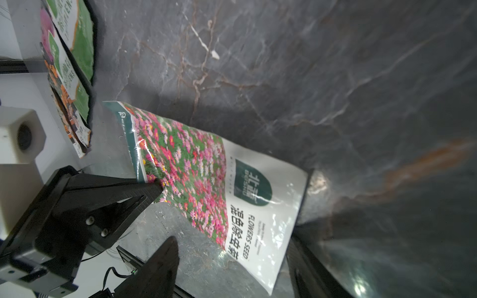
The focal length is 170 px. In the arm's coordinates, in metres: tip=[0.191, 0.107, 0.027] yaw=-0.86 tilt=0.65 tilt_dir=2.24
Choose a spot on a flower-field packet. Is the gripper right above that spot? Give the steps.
Flower-field packet: pixel (236, 190)
Going straight down, the gripper lands at: (252, 220)
Gap right in the image ≈ -0.014 m
Gap up in the image ≈ 0.016 m
Image right, in the arm's axes = (cos(yaw), sin(yaw)) = (cos(-0.86), sin(-0.86)) = (0.652, -0.758)
Image up, in the arm's axes = (-sin(yaw), cos(yaw)) = (0.758, 0.652)
Move = gap right * image right + gap up * image up = -0.014 * (0.652, -0.758) + 0.016 * (0.758, 0.652) = (0.003, 0.021) m
Goal = tip + move = (0.191, 0.107) + (0.003, 0.021) = (0.194, 0.128) m
Length of the move = sqrt(0.003^2 + 0.021^2) = 0.021 m
Lined up (within 0.02 m)? 0.021 >= 0.02, so no
